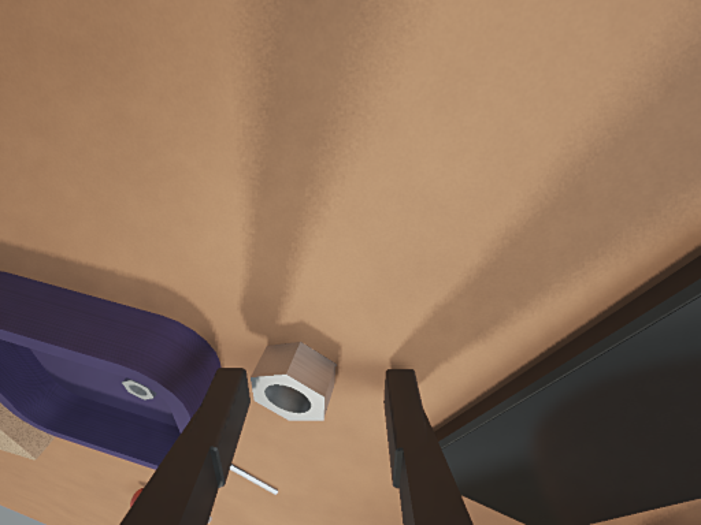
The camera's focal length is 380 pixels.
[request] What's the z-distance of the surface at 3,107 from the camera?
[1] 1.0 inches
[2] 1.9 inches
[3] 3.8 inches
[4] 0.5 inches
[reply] [3] 3.8 inches
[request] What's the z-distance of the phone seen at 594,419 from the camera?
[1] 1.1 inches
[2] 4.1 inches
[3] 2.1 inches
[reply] [2] 4.1 inches
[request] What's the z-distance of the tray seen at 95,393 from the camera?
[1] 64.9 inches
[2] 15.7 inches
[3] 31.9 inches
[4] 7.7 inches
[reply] [4] 7.7 inches
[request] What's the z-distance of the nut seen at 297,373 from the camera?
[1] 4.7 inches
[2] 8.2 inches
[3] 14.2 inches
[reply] [1] 4.7 inches
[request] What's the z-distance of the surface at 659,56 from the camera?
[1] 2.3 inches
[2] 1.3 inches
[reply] [1] 2.3 inches
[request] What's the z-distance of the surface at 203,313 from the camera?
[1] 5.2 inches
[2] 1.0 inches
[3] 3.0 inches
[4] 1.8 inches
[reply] [1] 5.2 inches
